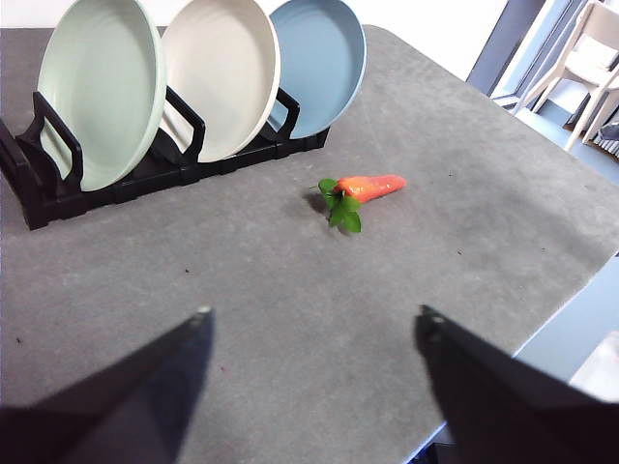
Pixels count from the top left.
With sorted(objs, key=lambda o: o.x), would the plate at column 102, row 77 appear after or before a detection at the image's centre column?

before

Turning the image 90 degrees clockwise, in which half would the plate at column 102, row 77 land, top or bottom?

top

